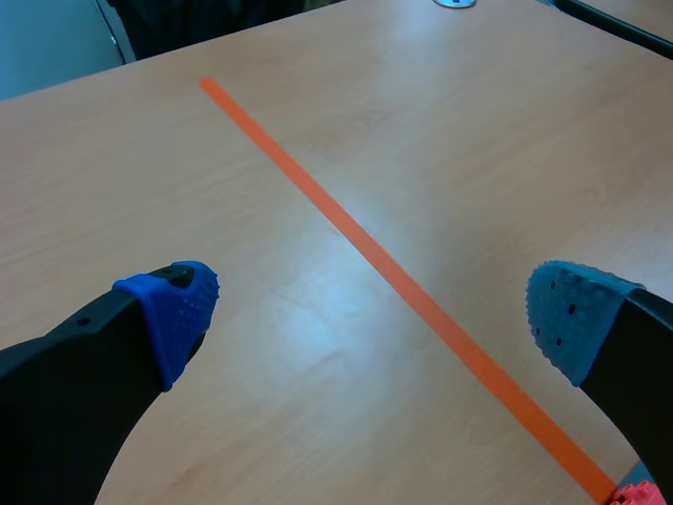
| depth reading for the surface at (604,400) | 90 mm. |
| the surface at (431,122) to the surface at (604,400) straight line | 434 mm. |
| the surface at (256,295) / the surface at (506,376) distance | 206 mm. |
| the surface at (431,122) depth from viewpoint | 478 mm. |
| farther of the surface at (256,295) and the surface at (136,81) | The surface at (136,81). |
